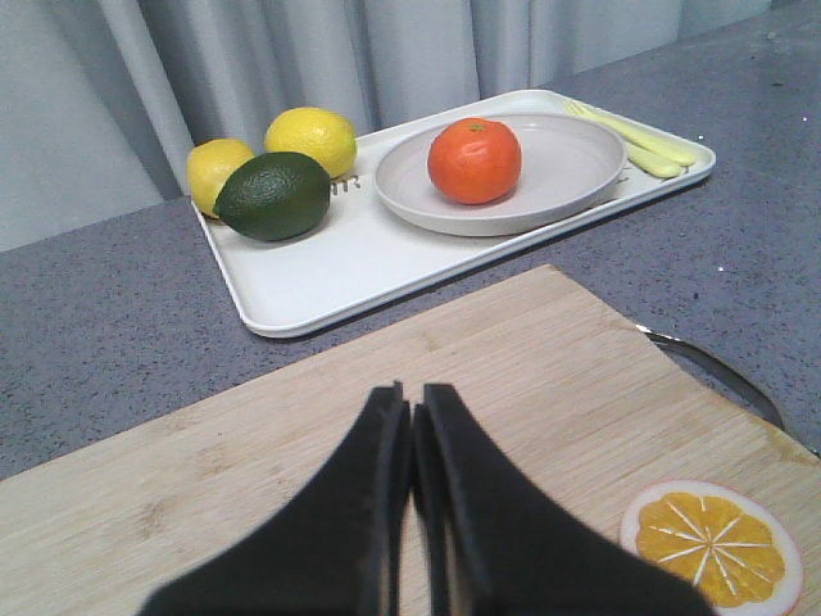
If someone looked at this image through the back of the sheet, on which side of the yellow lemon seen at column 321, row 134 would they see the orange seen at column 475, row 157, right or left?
Left
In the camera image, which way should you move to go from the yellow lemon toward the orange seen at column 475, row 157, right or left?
Right
